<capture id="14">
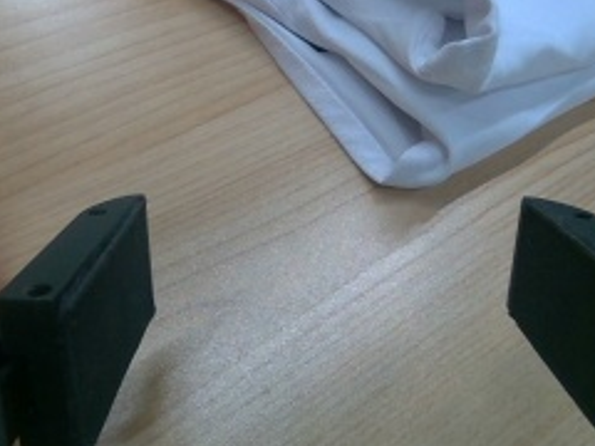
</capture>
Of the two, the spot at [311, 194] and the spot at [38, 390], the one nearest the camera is the spot at [38, 390].
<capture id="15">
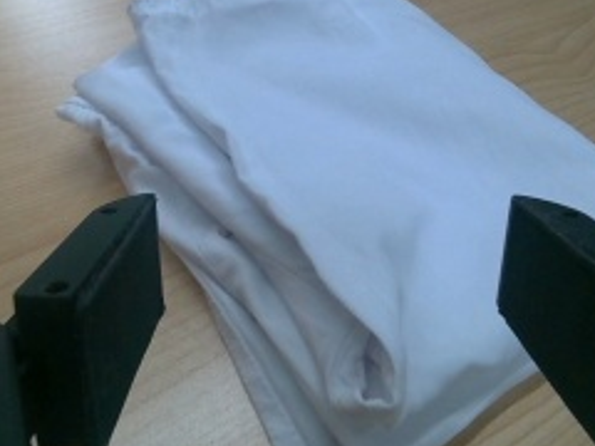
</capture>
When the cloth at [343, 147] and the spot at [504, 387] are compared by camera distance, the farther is the cloth at [343, 147].
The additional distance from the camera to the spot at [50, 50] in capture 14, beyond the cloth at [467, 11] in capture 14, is 41mm.
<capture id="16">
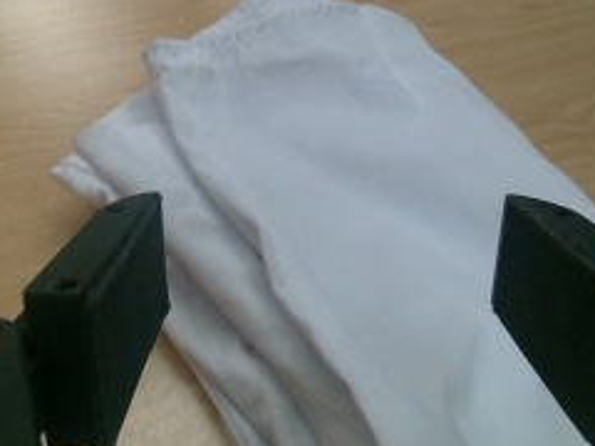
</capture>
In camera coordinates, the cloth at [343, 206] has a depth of 193mm.
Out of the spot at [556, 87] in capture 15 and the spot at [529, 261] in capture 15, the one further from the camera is the spot at [556, 87] in capture 15.
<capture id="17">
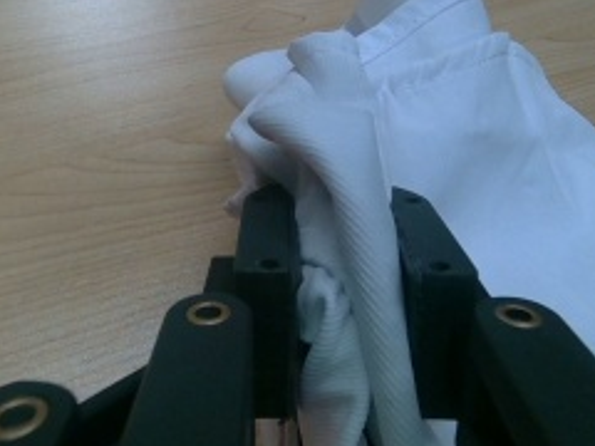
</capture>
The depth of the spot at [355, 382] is 86mm.
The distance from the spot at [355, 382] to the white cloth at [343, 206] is 28mm.
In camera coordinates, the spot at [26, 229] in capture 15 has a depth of 207mm.
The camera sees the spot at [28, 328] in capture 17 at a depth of 148mm.
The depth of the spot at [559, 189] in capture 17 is 193mm.
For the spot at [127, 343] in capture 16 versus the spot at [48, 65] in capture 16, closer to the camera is the spot at [127, 343] in capture 16.
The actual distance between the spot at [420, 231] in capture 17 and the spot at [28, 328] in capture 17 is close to 114mm.
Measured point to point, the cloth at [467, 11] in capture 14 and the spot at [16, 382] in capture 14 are 126mm apart.
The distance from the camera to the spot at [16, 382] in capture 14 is 68mm.
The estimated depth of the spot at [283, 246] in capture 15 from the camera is 173mm.
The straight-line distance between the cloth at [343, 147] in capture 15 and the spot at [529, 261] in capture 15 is 125mm.
